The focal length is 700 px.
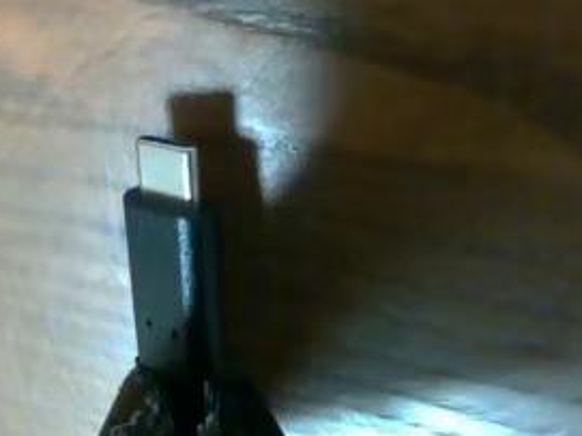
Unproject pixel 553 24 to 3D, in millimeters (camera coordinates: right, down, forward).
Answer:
(23, -18, 67)

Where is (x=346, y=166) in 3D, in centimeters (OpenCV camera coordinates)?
(0.6, -0.6, 7.8)

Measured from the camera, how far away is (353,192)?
0.260 feet

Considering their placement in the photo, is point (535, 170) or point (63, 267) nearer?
point (535, 170)

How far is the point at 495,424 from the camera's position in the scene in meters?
0.089

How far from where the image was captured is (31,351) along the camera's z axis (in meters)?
0.106

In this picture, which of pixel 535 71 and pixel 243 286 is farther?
pixel 243 286

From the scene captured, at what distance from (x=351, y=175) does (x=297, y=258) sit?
0.043 ft

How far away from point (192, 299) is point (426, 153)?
0.103ft

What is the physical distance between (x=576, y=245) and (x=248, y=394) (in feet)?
0.131

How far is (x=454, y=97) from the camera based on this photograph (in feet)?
0.235

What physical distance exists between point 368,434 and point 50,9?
67 mm

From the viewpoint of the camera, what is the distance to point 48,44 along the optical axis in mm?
79

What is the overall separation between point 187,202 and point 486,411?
1.69 inches

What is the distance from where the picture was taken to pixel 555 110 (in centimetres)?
7.0

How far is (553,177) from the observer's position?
73mm

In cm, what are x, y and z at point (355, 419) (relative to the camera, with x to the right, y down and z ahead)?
(0.8, 2.6, 9.4)

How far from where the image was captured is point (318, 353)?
0.091 meters

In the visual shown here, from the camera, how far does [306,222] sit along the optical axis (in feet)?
0.270

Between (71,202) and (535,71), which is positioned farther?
(71,202)
